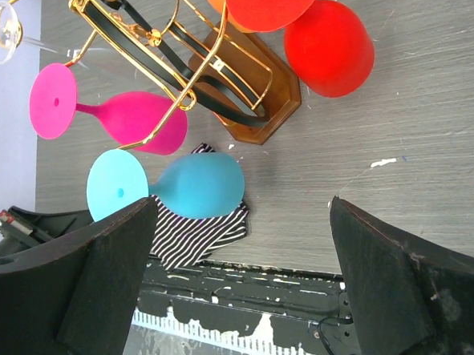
### how much left or right till im lined up with the striped cloth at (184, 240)
0.109 m left.

### How far ahead of your fingertips is the striped cloth, counting only the way the gripper faces?
~0.174 m.

